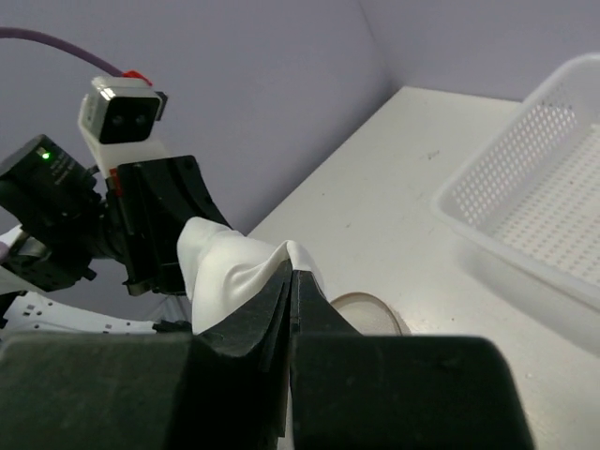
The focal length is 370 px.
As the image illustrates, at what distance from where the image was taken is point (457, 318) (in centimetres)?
49.8

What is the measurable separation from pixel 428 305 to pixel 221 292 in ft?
1.337

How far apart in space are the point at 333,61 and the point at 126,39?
0.443m

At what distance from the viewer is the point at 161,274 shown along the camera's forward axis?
27.1cm

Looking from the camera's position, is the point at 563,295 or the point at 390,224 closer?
the point at 563,295

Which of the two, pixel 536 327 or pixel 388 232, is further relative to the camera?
pixel 388 232

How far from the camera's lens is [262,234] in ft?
2.775

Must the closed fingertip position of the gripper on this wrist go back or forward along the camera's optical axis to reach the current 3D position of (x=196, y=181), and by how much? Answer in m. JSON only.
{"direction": "forward", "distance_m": 0.138}

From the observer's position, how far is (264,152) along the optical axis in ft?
2.824

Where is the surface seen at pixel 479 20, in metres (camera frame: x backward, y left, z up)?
(-0.635, -0.300, 0.353)

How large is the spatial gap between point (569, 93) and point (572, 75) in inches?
0.98

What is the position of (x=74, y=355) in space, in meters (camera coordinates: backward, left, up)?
(-0.033, 0.021, -0.012)

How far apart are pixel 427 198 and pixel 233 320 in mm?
624

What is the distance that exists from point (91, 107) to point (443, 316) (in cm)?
47.4

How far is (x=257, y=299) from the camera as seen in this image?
0.101 metres

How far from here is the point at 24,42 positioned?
1.903 feet

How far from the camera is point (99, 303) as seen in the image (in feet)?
2.639

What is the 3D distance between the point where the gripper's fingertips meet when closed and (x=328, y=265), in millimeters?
537

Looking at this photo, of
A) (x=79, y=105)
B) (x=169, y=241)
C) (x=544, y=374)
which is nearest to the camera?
(x=169, y=241)

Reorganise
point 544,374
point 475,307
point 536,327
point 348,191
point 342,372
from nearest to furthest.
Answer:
1. point 342,372
2. point 544,374
3. point 536,327
4. point 475,307
5. point 348,191

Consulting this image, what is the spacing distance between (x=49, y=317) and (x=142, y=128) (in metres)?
0.382

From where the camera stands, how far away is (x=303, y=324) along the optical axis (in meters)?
0.083

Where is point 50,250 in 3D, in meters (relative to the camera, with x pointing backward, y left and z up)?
(-0.329, 0.232, -0.025)

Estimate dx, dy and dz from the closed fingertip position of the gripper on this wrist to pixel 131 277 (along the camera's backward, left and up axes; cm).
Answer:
(-12.4, 12.6, -2.2)

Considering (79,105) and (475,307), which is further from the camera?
(79,105)

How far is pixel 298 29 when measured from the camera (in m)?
0.793

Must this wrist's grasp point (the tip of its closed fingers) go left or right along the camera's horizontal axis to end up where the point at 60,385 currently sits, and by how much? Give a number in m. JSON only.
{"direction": "left", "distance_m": 0.016}
